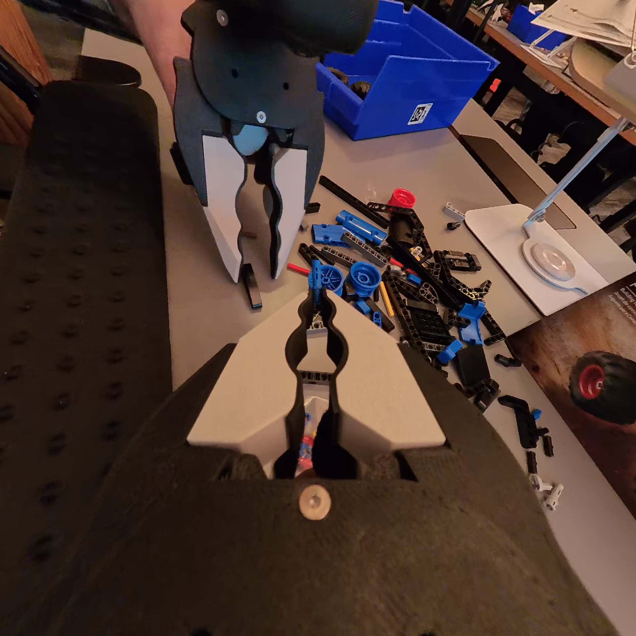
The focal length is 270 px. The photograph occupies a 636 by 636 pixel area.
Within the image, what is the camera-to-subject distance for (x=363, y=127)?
0.388 meters

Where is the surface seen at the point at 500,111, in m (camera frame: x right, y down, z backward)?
(1.669, -1.893, -2.446)

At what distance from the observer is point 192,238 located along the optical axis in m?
0.243

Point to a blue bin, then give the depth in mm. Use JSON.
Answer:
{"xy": [413, 79], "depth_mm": 362}

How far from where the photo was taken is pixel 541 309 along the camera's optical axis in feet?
1.023

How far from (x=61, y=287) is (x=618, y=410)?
41.4 centimetres

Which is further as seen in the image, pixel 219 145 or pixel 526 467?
pixel 526 467

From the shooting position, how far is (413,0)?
6.450 feet

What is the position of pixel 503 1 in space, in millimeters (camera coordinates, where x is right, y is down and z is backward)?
(1116, -1909, -1610)

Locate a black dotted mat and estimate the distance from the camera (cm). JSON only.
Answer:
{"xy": [79, 275], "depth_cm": 18.0}

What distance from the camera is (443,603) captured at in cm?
3.9

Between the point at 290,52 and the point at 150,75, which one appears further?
the point at 150,75

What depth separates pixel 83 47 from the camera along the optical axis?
0.343m

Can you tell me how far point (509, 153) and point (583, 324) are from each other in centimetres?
48.9

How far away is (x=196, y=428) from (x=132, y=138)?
31.8 centimetres

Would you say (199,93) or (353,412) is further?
(199,93)

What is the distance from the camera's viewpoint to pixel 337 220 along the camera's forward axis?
0.293 m

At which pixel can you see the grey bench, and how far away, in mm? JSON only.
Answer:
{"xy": [206, 309], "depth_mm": 213}

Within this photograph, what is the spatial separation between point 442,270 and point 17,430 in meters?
0.341

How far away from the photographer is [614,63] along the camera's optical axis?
249 millimetres
